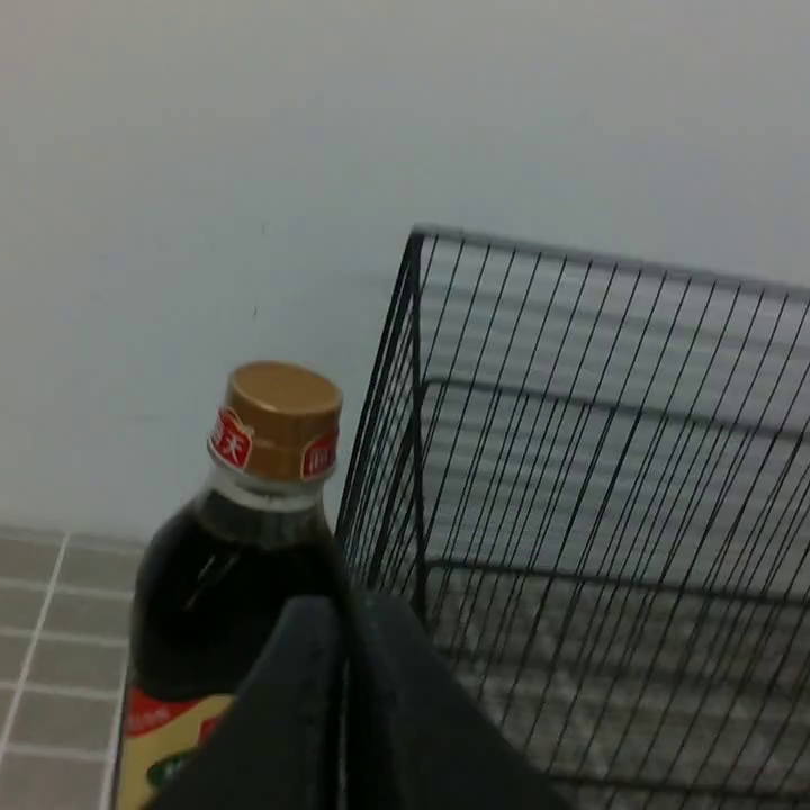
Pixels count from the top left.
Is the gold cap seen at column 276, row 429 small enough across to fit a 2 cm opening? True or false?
False
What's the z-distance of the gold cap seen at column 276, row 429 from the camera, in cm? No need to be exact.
27 cm
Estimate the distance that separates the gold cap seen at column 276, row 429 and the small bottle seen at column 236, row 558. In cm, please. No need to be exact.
4 cm
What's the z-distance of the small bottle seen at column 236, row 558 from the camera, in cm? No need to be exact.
29 cm
